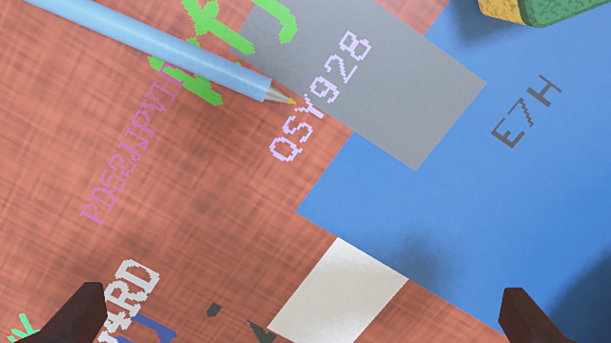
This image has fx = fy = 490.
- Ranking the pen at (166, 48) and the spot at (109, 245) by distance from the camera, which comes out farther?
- The spot at (109, 245)
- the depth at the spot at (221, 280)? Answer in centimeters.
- 16.9 cm
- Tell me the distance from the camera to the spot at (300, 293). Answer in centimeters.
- 17.2 cm
